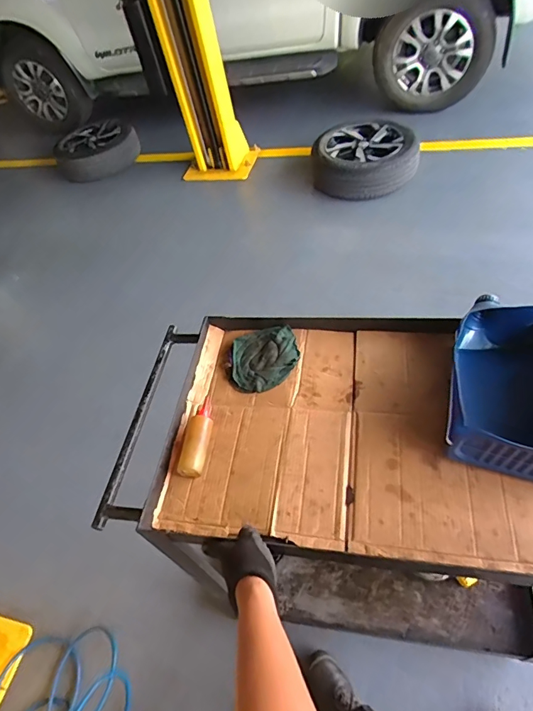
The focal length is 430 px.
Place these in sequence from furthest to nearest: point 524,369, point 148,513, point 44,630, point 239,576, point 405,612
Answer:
point 44,630 > point 405,612 > point 524,369 > point 148,513 > point 239,576

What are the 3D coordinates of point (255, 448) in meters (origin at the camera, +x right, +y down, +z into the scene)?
(-0.020, 0.166, 0.769)

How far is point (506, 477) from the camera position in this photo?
66.6 cm

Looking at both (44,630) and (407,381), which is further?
(44,630)

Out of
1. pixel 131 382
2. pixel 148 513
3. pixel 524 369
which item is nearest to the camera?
pixel 148 513

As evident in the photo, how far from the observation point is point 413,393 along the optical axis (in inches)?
31.08

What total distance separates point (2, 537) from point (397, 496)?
5.359 feet

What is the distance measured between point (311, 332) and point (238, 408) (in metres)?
0.221

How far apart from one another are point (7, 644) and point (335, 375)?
143.8cm

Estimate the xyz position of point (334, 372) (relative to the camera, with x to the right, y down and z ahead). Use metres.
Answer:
(0.132, 0.033, 0.847)

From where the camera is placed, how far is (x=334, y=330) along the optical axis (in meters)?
0.902

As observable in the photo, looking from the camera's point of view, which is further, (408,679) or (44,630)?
(44,630)

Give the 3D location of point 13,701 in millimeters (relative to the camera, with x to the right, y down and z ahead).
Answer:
(-757, 1035, 1294)

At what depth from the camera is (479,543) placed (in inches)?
24.40

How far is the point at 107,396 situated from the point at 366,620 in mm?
1482

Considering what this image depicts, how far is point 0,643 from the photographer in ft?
4.614

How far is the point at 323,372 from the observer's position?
85.1cm

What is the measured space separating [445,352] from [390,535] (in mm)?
363

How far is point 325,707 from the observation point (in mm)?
1095

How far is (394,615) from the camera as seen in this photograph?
123.6cm

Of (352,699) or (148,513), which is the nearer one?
(148,513)

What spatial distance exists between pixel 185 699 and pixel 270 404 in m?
1.001

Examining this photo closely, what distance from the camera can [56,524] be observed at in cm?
163.2
